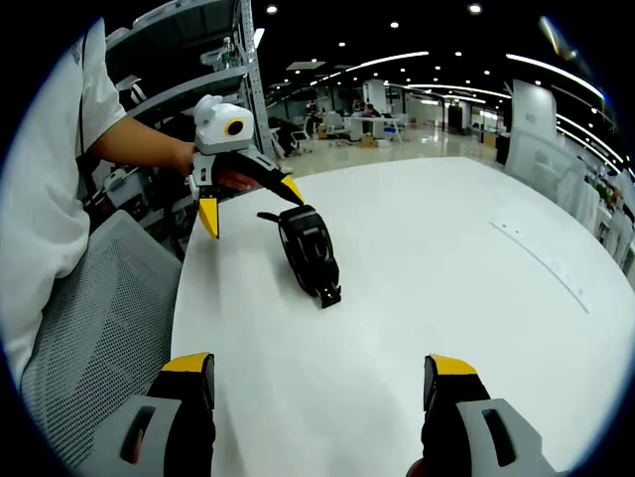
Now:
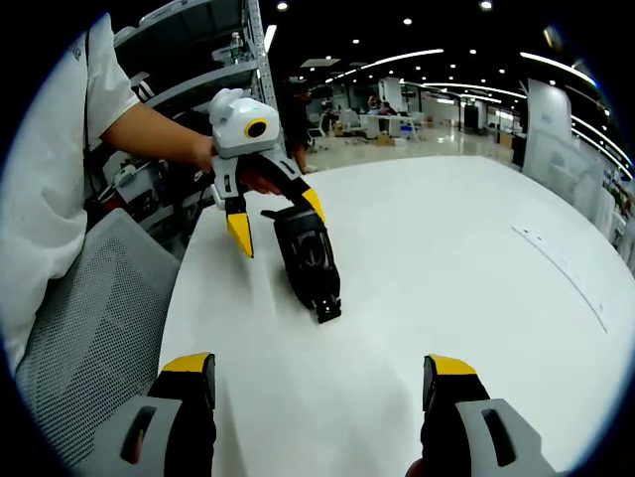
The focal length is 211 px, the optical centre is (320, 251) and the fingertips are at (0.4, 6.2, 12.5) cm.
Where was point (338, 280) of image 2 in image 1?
[337, 270]
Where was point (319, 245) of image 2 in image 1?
[322, 240]
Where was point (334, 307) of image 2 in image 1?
[335, 293]
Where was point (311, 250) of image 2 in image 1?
[315, 244]
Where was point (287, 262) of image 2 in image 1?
[290, 258]
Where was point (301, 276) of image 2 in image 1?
[307, 268]
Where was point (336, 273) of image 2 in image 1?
[335, 265]
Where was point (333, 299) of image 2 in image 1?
[334, 286]
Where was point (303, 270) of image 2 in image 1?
[308, 261]
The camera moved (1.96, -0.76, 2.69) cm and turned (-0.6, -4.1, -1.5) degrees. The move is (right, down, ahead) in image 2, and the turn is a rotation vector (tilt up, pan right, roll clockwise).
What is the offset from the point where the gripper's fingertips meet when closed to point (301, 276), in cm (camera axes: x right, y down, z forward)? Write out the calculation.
Match in image 1: (307, 268)
Lens distortion: small
Without the rotation = (307, 268) rotated by (0.6, 4.1, 1.5) degrees = (322, 266)
Parallax in x = 322 - 301 = 21 px
Pixels from centre = 322 - 320 = 2 px
Depth = (focal length * move right - pixels from centre * move ahead) / parallax = (211 * 1.96 - 2 * 2.69) / 21 = (413.56 - 5.38) / 21 = 408.18 / 21 = 19.4 cm
Right of the camera = (x - centre x) * depth / focal length = (301 - 320) * 19.4 / 211 = -1.7 cm
Down from the camera = (y - centre y) * depth / focal length = (276 - 251) * 19.4 / 211 = 2.3 cm
From the fingertips = (right, down, depth) - fingertips = (-1.7, 2.3, 19.4) - (0.4, 6.2, 12.5) = (-2.1, -3.9, 6.9) cm
If I closed now, would that point be between the fingertips? no
